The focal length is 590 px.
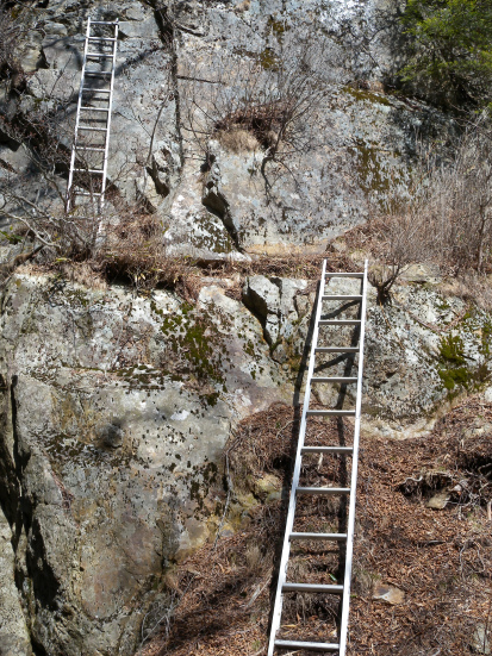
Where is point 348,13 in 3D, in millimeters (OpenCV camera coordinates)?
(1673, -5142, 9657)

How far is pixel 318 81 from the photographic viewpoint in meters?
8.64

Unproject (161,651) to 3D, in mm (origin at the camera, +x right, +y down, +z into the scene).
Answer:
(-590, 2258, 4091)

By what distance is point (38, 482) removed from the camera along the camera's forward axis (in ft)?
15.1

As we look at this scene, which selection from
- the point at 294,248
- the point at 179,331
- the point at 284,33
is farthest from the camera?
the point at 284,33

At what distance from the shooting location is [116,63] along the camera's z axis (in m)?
8.62

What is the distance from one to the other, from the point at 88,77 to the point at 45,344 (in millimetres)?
4827

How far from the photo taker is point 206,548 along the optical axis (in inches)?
188

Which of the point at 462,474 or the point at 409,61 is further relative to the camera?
the point at 409,61

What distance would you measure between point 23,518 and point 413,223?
197 inches

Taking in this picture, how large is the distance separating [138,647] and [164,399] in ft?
6.41

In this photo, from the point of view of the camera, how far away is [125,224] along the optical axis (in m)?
6.82

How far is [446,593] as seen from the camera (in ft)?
13.6

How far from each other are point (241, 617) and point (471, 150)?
6868 mm

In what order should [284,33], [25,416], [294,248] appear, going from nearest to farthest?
[25,416] < [294,248] < [284,33]

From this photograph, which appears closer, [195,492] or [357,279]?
[195,492]

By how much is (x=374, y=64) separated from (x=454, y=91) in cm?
133

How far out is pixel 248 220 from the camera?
23.8 ft

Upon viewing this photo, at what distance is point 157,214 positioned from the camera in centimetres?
714

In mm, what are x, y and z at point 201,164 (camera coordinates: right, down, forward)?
(-584, -2158, 7779)

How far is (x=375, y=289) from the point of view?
6531 mm

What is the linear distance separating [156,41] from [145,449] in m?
6.75

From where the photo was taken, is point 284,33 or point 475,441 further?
point 284,33
